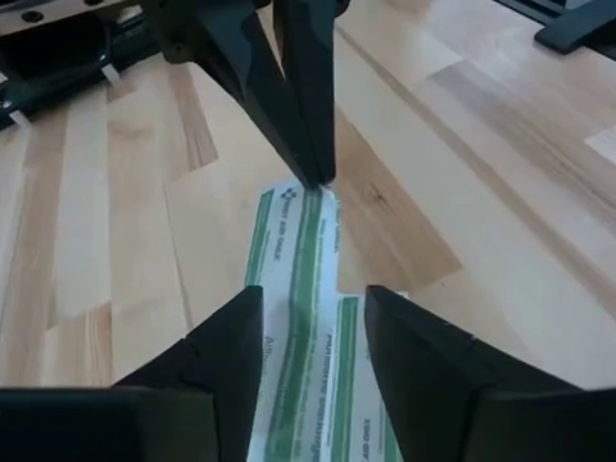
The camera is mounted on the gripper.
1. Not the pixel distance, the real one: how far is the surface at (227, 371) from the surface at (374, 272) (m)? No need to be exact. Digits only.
0.15
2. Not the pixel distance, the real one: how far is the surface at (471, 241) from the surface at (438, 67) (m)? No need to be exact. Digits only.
0.15
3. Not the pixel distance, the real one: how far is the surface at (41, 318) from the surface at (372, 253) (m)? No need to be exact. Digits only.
0.20
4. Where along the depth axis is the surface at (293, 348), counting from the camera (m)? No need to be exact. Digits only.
0.11
